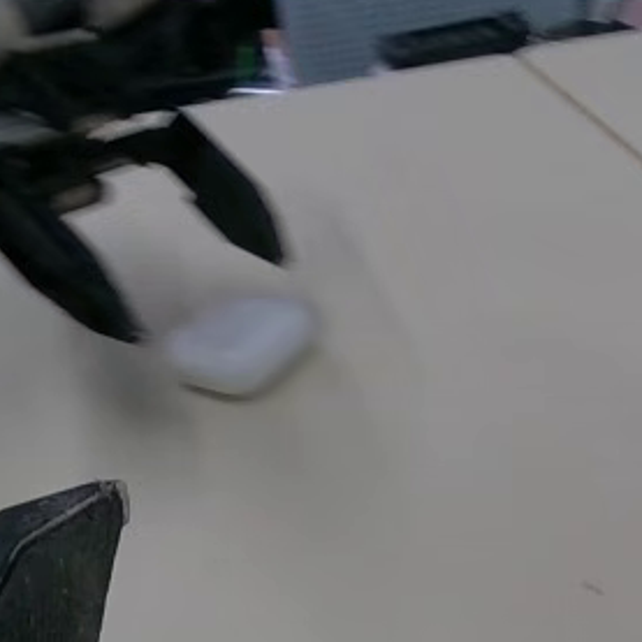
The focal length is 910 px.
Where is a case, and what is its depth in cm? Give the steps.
Position in the image: (242, 341)
Opposite edges: (180, 382), (308, 306)
Apparent size = √((308 − 180)² + (382 − 306)²) = 149 px
Physical size ≈ 6.1 cm
Distance = focal length × physical size ÷ apparent size = 910 × 6.1 ÷ 149 = 37.3 cm
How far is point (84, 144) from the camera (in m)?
0.333
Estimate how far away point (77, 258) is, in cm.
30.7
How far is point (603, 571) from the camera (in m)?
0.255
